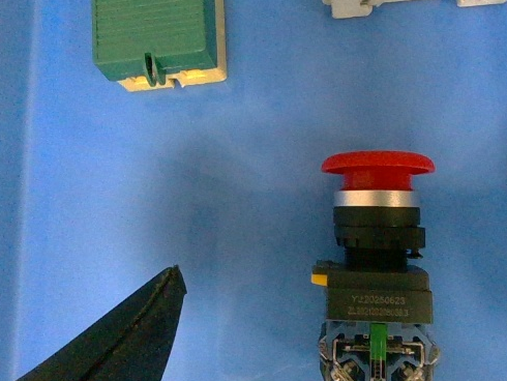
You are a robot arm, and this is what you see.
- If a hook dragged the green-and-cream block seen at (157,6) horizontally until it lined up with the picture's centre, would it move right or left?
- right
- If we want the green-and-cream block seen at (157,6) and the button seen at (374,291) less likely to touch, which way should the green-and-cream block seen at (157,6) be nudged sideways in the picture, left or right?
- left
